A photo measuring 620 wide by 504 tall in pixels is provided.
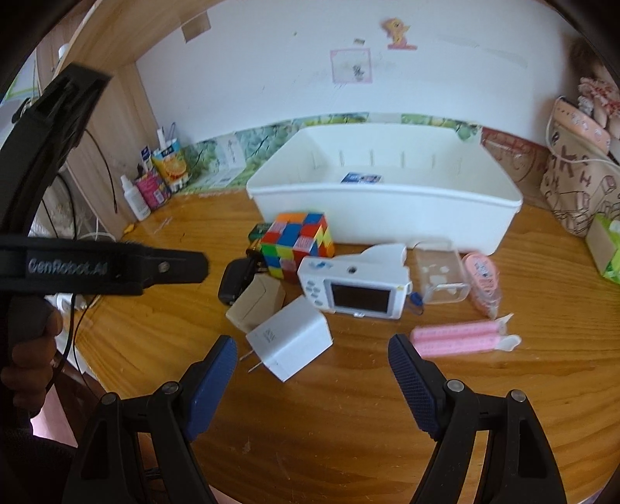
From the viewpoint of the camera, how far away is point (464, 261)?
0.217 metres

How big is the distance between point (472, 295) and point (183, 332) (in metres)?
0.313

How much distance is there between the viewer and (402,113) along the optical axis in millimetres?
338

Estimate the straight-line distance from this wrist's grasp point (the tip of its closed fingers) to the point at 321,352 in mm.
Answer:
74

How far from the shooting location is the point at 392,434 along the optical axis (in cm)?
14.5

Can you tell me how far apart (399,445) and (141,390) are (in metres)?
0.267

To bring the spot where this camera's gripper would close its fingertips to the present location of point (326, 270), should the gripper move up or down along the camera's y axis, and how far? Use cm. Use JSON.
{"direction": "up", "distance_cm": 3.9}

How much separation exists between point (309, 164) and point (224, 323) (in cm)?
32.6

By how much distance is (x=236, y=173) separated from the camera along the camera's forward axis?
52.0 cm

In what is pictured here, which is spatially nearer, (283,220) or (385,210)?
(385,210)

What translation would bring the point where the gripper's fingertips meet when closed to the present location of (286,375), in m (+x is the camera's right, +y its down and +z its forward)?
(-0.023, 0.045, 0.051)

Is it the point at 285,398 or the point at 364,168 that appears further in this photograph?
the point at 364,168

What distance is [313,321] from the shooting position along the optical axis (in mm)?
166

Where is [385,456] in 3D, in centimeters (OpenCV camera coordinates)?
(5.3, 13.5, 13.4)

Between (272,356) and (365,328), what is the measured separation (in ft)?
0.308

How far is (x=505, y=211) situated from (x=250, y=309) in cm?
27.0

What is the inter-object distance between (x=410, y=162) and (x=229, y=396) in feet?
1.483

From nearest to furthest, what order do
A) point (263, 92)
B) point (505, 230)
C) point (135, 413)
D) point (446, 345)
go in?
1. point (135, 413)
2. point (446, 345)
3. point (505, 230)
4. point (263, 92)

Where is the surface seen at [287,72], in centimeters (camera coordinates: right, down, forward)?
(-5.0, -38.3, 33.3)

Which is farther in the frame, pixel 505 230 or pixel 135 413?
pixel 505 230

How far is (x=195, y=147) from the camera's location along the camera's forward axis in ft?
1.708

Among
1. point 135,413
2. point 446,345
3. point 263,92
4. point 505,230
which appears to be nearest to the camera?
point 135,413

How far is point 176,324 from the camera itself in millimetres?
252

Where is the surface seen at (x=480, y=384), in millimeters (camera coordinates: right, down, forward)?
(141, 93, 150)

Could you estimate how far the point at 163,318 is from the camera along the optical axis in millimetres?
263

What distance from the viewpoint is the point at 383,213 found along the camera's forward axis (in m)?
0.229

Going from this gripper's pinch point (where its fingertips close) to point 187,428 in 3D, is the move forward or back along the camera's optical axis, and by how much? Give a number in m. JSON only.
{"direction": "back", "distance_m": 0.072}
